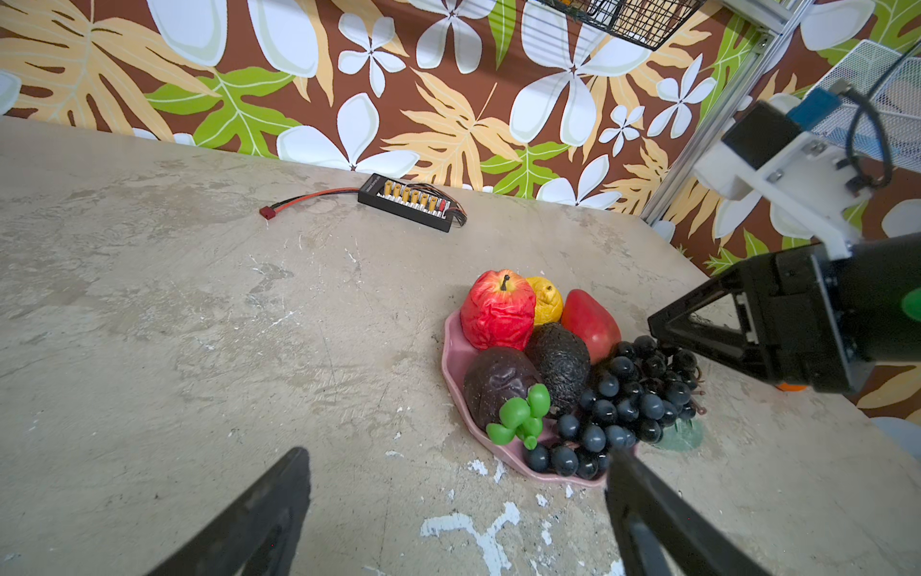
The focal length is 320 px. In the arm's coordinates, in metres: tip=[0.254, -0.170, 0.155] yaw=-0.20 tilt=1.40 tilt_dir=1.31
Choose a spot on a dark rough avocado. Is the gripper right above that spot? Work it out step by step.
Dark rough avocado: at (558, 351)
Where the gripper would land: below the image
Offset right in the image: about 0.113 m
Offset up in the image: about 0.138 m
Image right, in the arm's axes = (cos(yaw), sin(yaw)) = (cos(-0.20), sin(-0.20)) = (0.980, -0.199)
Image up, in the arm's axes = (-sin(yaw), cos(yaw)) = (0.199, 0.980)
Move = offset right * image right + offset up * image up = 0.113 * (0.980, -0.199) + 0.138 * (0.199, 0.980) = (0.138, 0.113) m
Target = tip + move = (0.254, -0.170) + (0.138, 0.113) = (0.392, -0.057) m
Distance to move = sqrt(0.138^2 + 0.113^2) = 0.178 m
Lined up (within 0.02 m)? 0.178 >= 0.02, so no
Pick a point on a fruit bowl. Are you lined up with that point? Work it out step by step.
Fruit bowl: at (458, 353)
Where the gripper would land: below the image
Offset right in the image: about 0.040 m
Offset up in the image: about 0.159 m
Image right, in the arm's axes = (cos(yaw), sin(yaw)) = (cos(-0.20), sin(-0.20)) = (0.980, -0.199)
Image up, in the arm's axes = (-sin(yaw), cos(yaw)) = (0.199, 0.980)
Move = offset right * image right + offset up * image up = 0.040 * (0.980, -0.199) + 0.159 * (0.199, 0.980) = (0.071, 0.148) m
Target = tip + move = (0.254, -0.170) + (0.071, 0.148) = (0.325, -0.022) m
Distance to move = sqrt(0.071^2 + 0.148^2) = 0.164 m
Lined up (within 0.02 m)? 0.164 >= 0.02, so no
